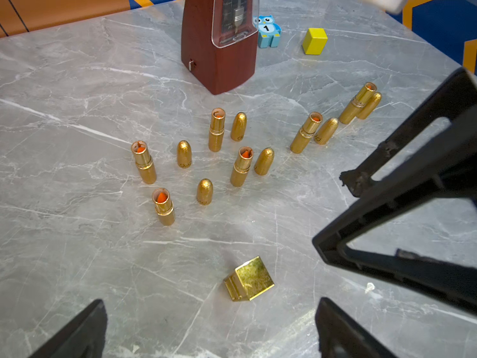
1. how far is the gold tubes at [239, 166] off the gripper centerline, left or right? Use centimeters. Number only. Count right as positive.
3.0
2. With 30 centimetres more along my pointing direction, would I still be short of the gold tubes at [239, 166]?
no
